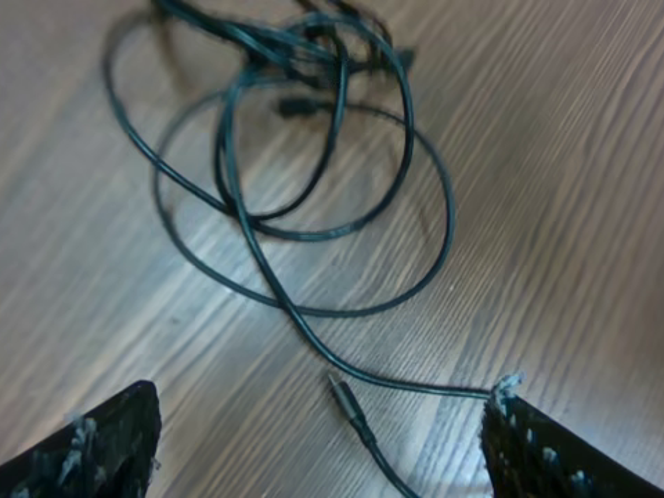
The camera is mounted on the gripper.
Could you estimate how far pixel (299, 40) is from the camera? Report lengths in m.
Depth: 0.20 metres.
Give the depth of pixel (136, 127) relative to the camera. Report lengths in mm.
Looks like 266 millimetres.
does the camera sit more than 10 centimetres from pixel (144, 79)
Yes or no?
yes
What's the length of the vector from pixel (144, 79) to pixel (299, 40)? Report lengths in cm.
13 centimetres
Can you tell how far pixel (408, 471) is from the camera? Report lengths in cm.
Estimated at 25 centimetres.
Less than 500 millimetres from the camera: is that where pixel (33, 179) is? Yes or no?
yes
